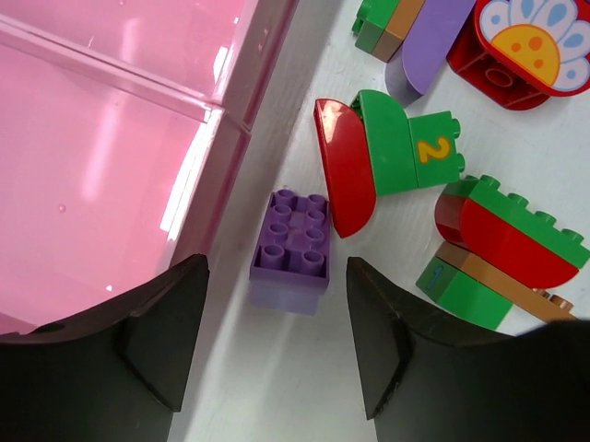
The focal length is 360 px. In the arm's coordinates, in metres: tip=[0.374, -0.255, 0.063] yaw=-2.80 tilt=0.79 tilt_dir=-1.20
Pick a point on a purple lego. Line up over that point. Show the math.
Purple lego: at (289, 269)
Spot straight below the gripper: (275, 265)
Offset right in the picture ≈ 0.007 m
Offset up in the picture ≈ -0.002 m
Picture right, in the arm's axes = (cos(yaw), sin(yaw)) = (cos(-2.80), sin(-2.80)) = (-0.942, -0.335)
Picture up, in the arm's axes = (-sin(yaw), cos(yaw)) = (0.335, -0.942)
Move = offset right × picture right + offset up × picture up = 0.007 × (-0.942, -0.335) + (-0.002) × (0.335, -0.942) = (-0.007, 0.000) m
New position = tip + move = (0.374, -0.255) + (-0.007, 0.000) = (0.367, -0.255) m
Distance to move = √((-0.007)² + 0.000²) = 0.007 m
Lined up to begin with (within 0.02 m)? 0.007 < 0.02, so yes
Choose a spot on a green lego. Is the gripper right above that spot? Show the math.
Green lego: at (447, 285)
Spot straight below the gripper: (275, 265)
Offset right in the picture ≈ 0.080 m
Offset up in the picture ≈ -0.015 m
Picture right, in the arm's axes = (cos(yaw), sin(yaw)) = (cos(-2.80), sin(-2.80)) = (-0.942, -0.335)
Picture up, in the arm's axes = (-sin(yaw), cos(yaw)) = (0.335, -0.942)
Move = offset right × picture right + offset up × picture up = 0.080 × (-0.942, -0.335) + (-0.015) × (0.335, -0.942) = (-0.080, -0.013) m
New position = tip + move = (0.374, -0.255) + (-0.080, -0.013) = (0.294, -0.268) m
Distance to move = √((-0.080)² + (-0.013)²) = 0.081 m
Lined up (within 0.02 m)? 0.081 ≥ 0.02, so no
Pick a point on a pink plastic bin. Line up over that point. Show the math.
Pink plastic bin: at (130, 97)
Spot straight below the gripper: (275, 265)
Offset right in the picture ≈ -0.079 m
Offset up in the picture ≈ 0.079 m
Picture right, in the arm's axes = (cos(yaw), sin(yaw)) = (cos(-2.80), sin(-2.80)) = (-0.942, -0.335)
Picture up, in the arm's axes = (-sin(yaw), cos(yaw)) = (0.335, -0.942)
Move = offset right × picture right + offset up × picture up = -0.079 × (-0.942, -0.335) + 0.079 × (0.335, -0.942) = (0.101, -0.048) m
New position = tip + move = (0.374, -0.255) + (0.101, -0.048) = (0.475, -0.303) m
Distance to move = √(0.101² + (-0.048)²) = 0.112 m
Lined up to begin with (within 0.02 m)? 0.112 ≥ 0.02, so no
